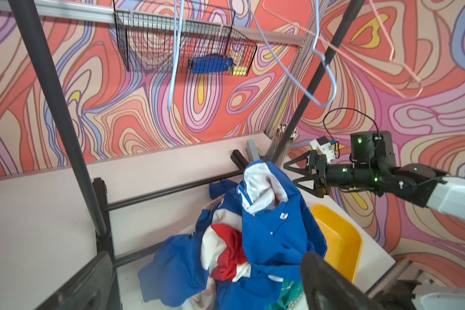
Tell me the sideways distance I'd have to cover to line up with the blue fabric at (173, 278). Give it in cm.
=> Left by 5.9 cm.
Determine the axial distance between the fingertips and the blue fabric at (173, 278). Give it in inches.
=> About 6.6 in.
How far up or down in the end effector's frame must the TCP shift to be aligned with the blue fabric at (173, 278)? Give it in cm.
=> Down by 28.2 cm.
